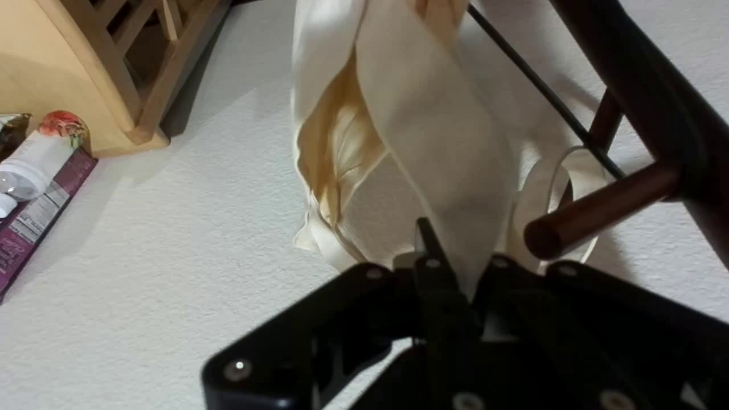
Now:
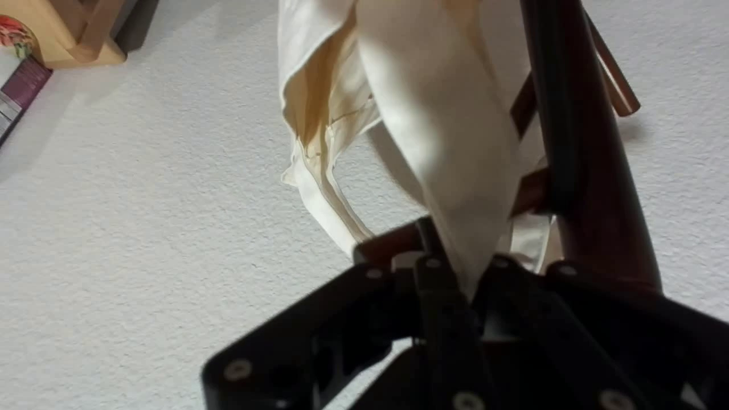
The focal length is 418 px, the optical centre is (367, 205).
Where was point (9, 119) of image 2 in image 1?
[57, 206]
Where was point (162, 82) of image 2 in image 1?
[207, 159]
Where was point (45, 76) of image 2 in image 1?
[91, 165]
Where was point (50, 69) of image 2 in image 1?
[96, 159]
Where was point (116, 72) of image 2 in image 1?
[161, 155]
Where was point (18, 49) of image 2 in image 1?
[72, 139]
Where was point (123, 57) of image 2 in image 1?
[167, 141]
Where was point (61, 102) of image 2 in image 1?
[108, 187]
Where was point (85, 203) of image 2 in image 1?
[138, 277]
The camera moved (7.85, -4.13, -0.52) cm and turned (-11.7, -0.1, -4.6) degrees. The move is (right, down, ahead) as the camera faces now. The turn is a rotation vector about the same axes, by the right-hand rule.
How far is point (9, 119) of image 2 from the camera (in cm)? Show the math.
Match in image 1: (57, 206)
Lens distortion: small
Without the rotation = (57, 206) rotated by (11.7, 0.1, 4.6) degrees = (54, 94)
Disparity in x = 54 - 9 = 45 px
Pixels from centre = 54 - 367 = -313 px
Depth = (focal length × move right - pixels from centre × move ahead) / disparity = (418 × 7.85 - (-313) × (-0.52)) / 45 = (3281.3 - 162.76) / 45 = 3118.54 / 45 = 69.3 cm
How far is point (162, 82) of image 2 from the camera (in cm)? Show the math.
Match in image 1: (207, 159)
Lens distortion: small
Without the rotation = (207, 159) rotated by (11.7, 0.1, 4.6) degrees = (208, 56)
Disparity in x = 208 - 162 = 46 px
Pixels from centre = 208 - 367 = -159 px
Depth = (focal length × move right - pixels from centre × move ahead) / disparity = (418 × 7.85 - (-159) × (-0.52)) / 46 = (3281.3 - 82.68) / 46 = 3198.62 / 46 = 69.5 cm
